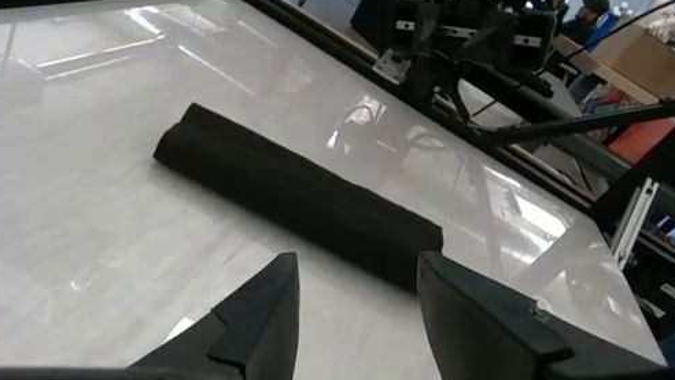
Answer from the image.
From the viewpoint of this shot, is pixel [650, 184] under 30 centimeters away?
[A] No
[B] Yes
[A]
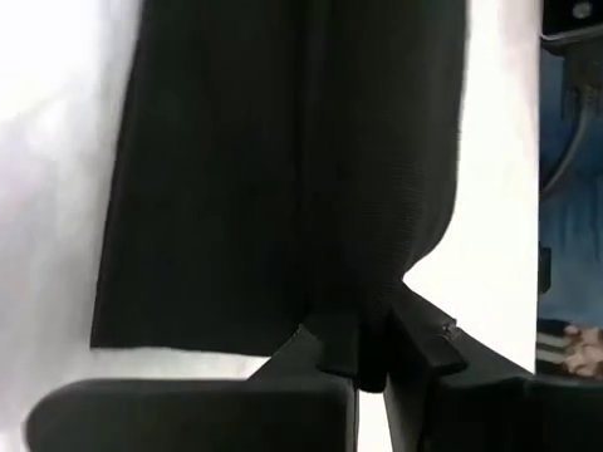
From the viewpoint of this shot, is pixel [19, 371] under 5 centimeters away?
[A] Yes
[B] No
[B]
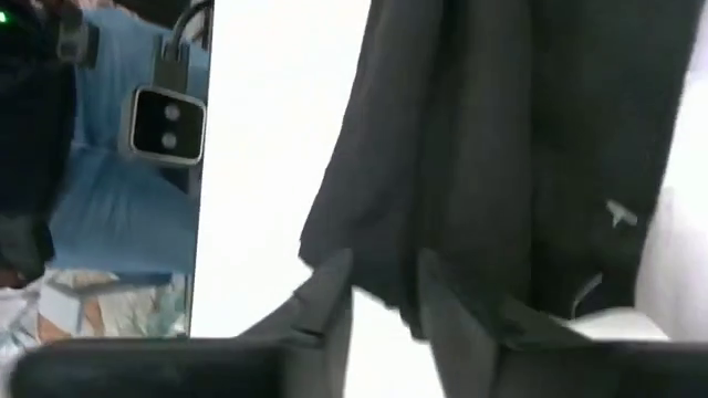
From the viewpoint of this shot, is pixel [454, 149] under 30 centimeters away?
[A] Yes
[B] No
[A]
